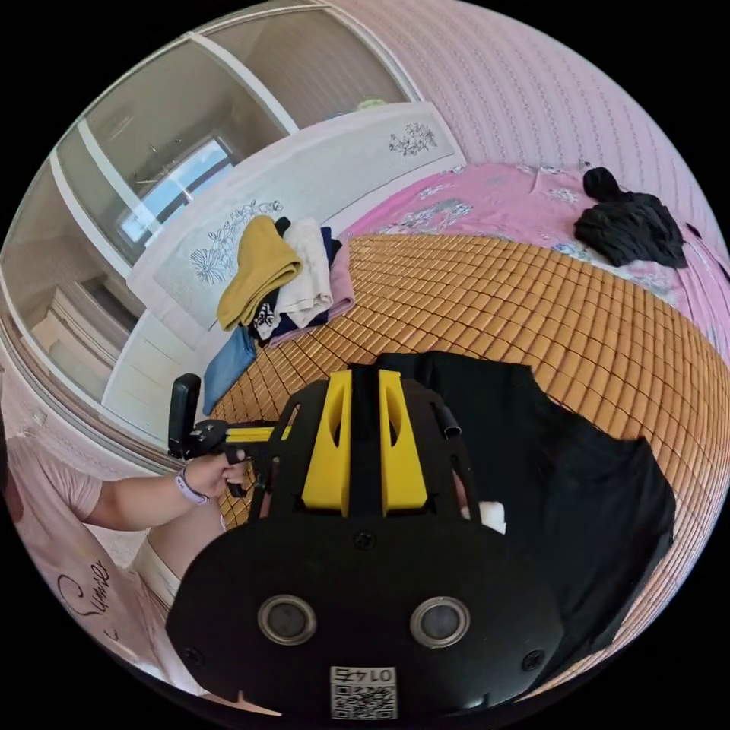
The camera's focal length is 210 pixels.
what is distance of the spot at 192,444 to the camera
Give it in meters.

0.221 m

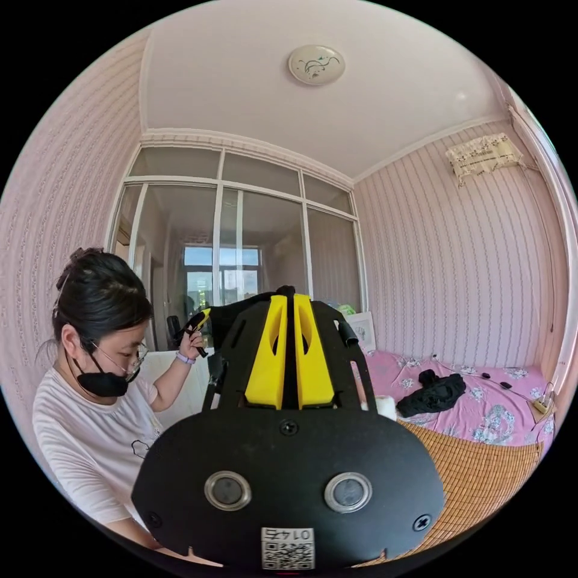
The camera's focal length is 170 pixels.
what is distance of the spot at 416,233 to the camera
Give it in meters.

1.593 m

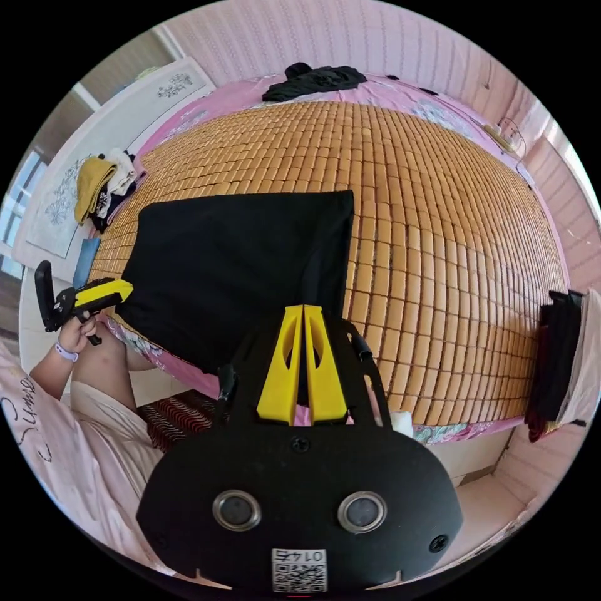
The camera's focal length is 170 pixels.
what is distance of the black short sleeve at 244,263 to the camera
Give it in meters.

0.252 m

